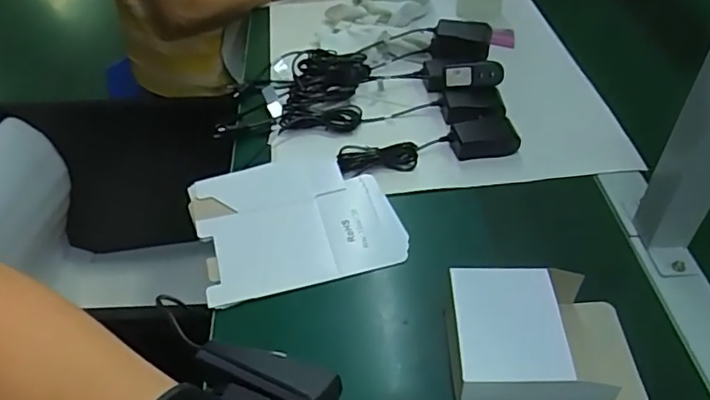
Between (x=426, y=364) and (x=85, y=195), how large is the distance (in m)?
0.715

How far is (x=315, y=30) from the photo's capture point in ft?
2.865

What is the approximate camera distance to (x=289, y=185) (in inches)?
23.72

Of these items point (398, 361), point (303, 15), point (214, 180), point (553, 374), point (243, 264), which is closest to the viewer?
point (553, 374)

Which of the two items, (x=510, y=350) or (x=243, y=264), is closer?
(x=510, y=350)

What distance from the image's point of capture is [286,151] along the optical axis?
65.2 cm

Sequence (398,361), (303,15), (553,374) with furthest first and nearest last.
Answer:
(303,15) → (398,361) → (553,374)

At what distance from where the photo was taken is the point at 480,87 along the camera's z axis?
27.16 inches

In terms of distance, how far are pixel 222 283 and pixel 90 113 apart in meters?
0.498

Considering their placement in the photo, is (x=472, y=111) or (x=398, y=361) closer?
(x=398, y=361)

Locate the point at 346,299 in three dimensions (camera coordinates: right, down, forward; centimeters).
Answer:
(-0.8, 9.1, 52.4)

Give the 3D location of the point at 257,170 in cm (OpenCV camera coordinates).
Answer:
(-10.5, -3.1, 62.0)

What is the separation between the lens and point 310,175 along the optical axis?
0.613m

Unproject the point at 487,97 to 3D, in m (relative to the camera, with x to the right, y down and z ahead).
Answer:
(0.159, -0.122, 0.684)

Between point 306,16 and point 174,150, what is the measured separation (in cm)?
28.9

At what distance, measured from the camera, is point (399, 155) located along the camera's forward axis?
638 millimetres

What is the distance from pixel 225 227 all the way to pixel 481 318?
0.269 m

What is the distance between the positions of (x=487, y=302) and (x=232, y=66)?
716 millimetres

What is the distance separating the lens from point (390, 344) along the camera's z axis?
492mm

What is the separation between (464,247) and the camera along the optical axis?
569 mm

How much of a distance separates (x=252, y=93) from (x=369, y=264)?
313 millimetres

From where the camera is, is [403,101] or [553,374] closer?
[553,374]

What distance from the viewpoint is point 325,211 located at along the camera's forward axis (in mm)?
583
